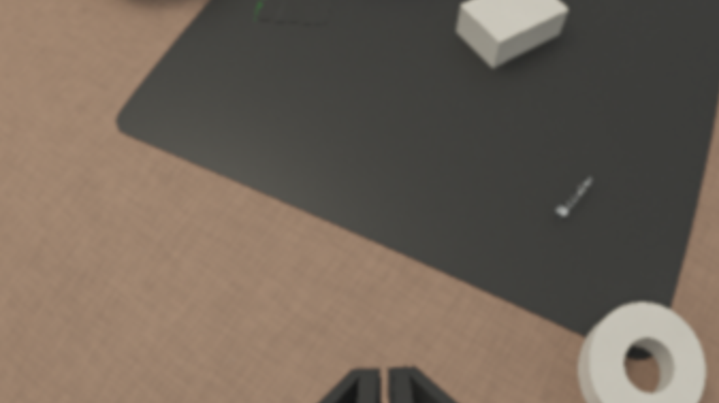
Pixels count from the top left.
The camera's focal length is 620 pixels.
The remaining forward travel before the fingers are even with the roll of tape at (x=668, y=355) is 7.1 inches.
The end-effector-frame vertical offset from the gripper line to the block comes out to 3.4 inches up.
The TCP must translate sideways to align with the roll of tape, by 6.4 inches to the right.
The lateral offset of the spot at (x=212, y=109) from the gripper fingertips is 4.2 inches to the left.
